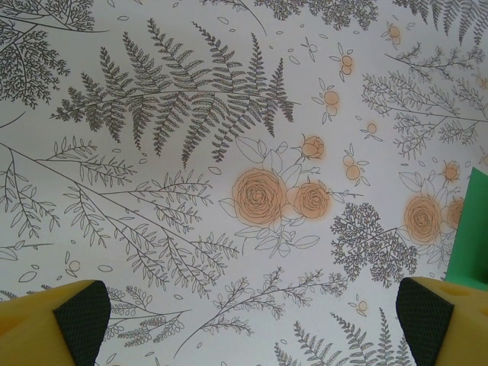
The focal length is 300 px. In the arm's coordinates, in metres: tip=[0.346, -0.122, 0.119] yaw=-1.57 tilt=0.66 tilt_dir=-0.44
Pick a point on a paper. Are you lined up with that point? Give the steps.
Paper: pixel (246, 164)
Going straight down, the gripper lands at: (200, 257)
Error right in the image ≈ 0.031 m
Error up in the image ≈ 0.063 m
Image right, in the arm's axes = (cos(yaw), sin(yaw)) = (cos(-1.57), sin(-1.57)) = (0.001, -1.000)
Image up, in the arm's axes = (-sin(yaw), cos(yaw)) = (1.000, 0.001)
Move = error right * image right + error up * image up = 0.031 * (0.001, -1.000) + 0.063 * (1.000, 0.001) = (0.063, -0.031) m
Target = tip + move = (0.346, -0.122) + (0.063, -0.031) = (0.409, -0.153) m
Length of the move = sqrt(0.063^2 + (-0.031)^2) = 0.070 m
Lined up (within 0.02 m)? 0.070 >= 0.02, so no
